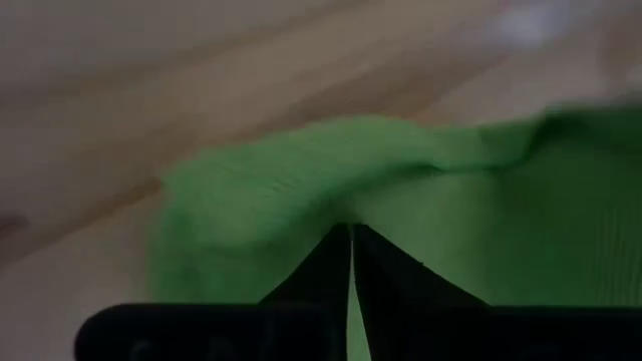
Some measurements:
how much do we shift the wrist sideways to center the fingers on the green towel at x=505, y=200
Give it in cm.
Right 7.2 centimetres
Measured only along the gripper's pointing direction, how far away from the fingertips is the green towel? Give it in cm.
Approx. 3.9 centimetres
